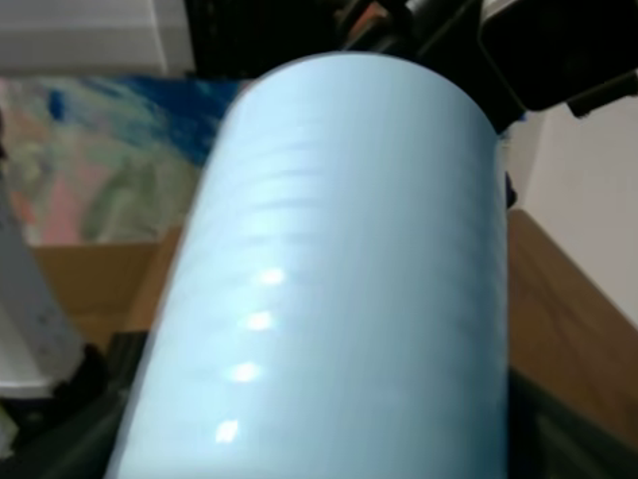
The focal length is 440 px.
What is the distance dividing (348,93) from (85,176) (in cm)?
99.7

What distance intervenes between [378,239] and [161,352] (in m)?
0.043

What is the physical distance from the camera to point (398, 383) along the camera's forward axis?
6.2 centimetres

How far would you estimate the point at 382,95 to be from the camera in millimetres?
85

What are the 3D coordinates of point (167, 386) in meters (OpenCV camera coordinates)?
(-0.024, 0.024, 0.070)

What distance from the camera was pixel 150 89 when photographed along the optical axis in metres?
0.857

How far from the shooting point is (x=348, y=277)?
6.8cm

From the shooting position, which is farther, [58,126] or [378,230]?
[58,126]

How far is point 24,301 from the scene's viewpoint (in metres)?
0.349

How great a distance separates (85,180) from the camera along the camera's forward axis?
36.99 inches

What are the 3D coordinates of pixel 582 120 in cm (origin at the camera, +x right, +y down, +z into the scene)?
(47.8, -21.6, 78.7)

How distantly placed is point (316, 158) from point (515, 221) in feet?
3.250

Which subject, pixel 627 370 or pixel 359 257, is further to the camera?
pixel 627 370

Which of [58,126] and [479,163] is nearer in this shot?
[479,163]

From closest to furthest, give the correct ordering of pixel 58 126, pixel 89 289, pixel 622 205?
pixel 622 205 → pixel 58 126 → pixel 89 289

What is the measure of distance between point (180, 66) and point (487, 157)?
0.184 meters

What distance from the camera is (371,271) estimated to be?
0.069 m

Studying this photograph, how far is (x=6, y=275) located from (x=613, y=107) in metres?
0.842

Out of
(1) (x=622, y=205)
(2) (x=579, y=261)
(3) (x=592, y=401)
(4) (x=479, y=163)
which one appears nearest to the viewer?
(4) (x=479, y=163)

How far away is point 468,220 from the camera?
0.081m

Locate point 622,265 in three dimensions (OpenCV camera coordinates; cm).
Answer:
(48.8, 4.1, 69.7)

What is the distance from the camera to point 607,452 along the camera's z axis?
62mm

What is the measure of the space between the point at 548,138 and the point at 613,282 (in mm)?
336
